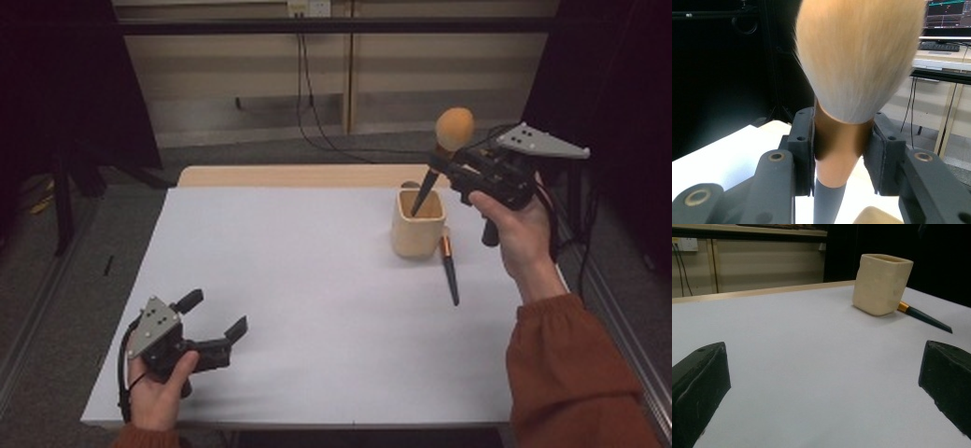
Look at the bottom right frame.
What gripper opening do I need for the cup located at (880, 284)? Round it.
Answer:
approx. 0.10 meters
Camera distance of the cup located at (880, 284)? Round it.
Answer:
approx. 0.37 meters
